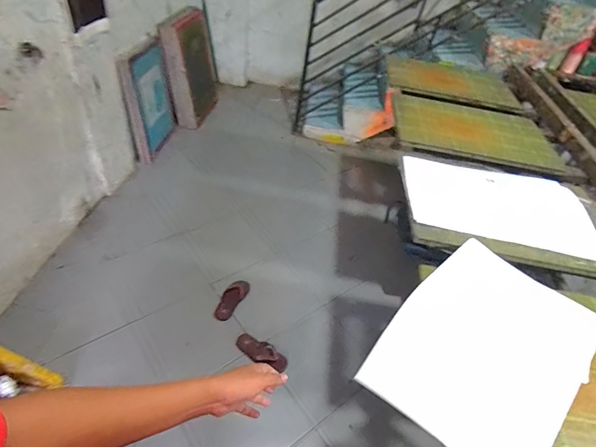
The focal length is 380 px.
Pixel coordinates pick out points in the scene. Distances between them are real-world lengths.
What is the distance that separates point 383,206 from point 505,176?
1016 millimetres

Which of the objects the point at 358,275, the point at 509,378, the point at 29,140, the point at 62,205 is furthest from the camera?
the point at 358,275

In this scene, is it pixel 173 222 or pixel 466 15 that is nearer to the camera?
pixel 173 222

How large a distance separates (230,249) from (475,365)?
153.0cm

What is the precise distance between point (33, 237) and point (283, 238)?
1.195 metres

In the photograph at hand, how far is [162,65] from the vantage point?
2.340 metres

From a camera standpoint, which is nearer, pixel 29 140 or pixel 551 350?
pixel 551 350

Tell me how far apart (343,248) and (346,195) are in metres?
0.427

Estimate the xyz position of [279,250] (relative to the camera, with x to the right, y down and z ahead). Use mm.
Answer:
(-101, 151, 2080)

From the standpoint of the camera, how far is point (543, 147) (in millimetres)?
1400

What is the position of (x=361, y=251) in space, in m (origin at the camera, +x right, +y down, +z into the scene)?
(0.345, 0.151, 2.043)

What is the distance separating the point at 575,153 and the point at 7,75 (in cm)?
204.8

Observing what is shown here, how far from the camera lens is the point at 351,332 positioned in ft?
5.691

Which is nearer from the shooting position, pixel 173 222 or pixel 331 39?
pixel 173 222

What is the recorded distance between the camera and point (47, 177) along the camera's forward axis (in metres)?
1.508

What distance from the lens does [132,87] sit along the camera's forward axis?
209.9 cm

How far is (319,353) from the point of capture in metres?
1.653

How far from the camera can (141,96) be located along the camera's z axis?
220.6 centimetres

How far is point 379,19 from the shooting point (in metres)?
2.468

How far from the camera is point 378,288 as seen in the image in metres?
1.898

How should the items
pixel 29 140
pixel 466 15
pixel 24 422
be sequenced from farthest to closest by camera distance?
pixel 466 15 > pixel 29 140 > pixel 24 422

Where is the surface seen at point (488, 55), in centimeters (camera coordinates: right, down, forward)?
(121.9, -107.4, 243.7)

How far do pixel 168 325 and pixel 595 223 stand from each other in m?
1.587
